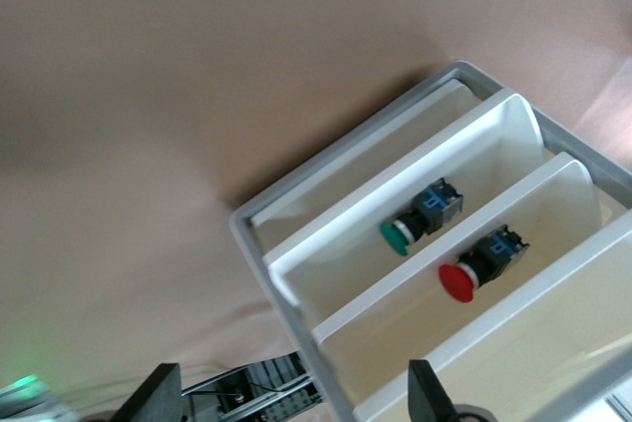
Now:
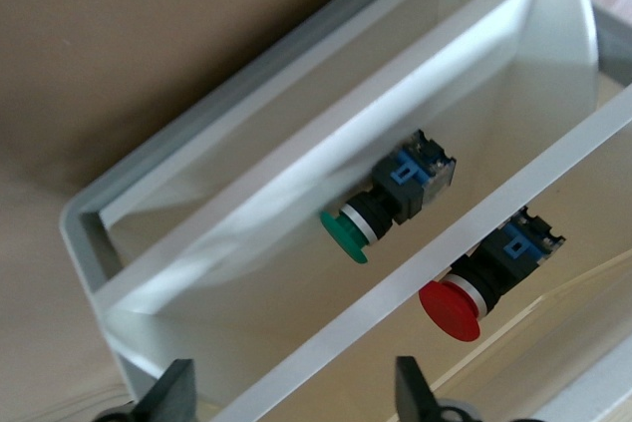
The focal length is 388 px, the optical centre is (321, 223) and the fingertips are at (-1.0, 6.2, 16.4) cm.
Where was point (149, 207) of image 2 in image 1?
[279, 216]
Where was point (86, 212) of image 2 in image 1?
[245, 217]
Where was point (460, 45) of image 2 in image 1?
[467, 131]
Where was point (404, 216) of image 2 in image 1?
[431, 229]
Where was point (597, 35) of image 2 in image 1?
[542, 129]
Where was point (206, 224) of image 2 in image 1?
[318, 226]
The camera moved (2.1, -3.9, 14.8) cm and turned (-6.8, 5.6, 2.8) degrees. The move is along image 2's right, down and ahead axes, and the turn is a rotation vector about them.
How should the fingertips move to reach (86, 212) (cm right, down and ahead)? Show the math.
Match in image 1: (245, 217)
Lens distortion: small
Corrected for the turn = (245, 217) rotated by (6.8, -5.6, -2.8) degrees = (203, 175)
Shift in x = 203 - 86 = 117 px
Pixels from centre = 203 - 321 = -118 px
Depth = (focal length * move right - pixels from centre * move ahead) / shift = (388 * 2.1 - (-118) * 14.8) / 117 = (814.8 - (-1746.4)) / 117 = 2561.2 / 117 = 21.9 cm
Right of the camera = (x - centre x) * depth / focal length = (86 - 321) * 21.9 / 388 = -13.3 cm
Down from the camera = (y - centre y) * depth / focal length = (212 - 223) * 21.9 / 388 = -0.6 cm
Offset = (right, down, depth) - fingertips = (-13.3, -0.6, 21.9) - (-1.0, 6.2, 16.4) = (-12.3, -6.8, 5.5) cm
Between the fingers? no
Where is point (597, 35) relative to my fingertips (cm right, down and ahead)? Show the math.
Match in image 1: (542, 129)
Lens distortion: small
Corrected for the turn = (542, 129) rotated by (6.8, -5.6, -2.8) degrees = (496, 75)
Shift in x = 496 - 597 = -101 px
Pixels from centre = 496 - 321 = 175 px
Depth = (focal length * move right - pixels from centre * move ahead) / shift = (388 * 2.1 - 175 * 14.8) / (-101) = (814.8 - 2590) / (-101) = -1775.2 / (-101) = 17.6 cm
Right of the camera: about 12.7 cm
Down from the camera: about -8.6 cm
Offset = (right, down, depth) - fingertips = (12.7, -8.6, 17.6) - (-1.0, 6.2, 16.4) = (13.7, -14.8, 1.2) cm
Between the fingers? no
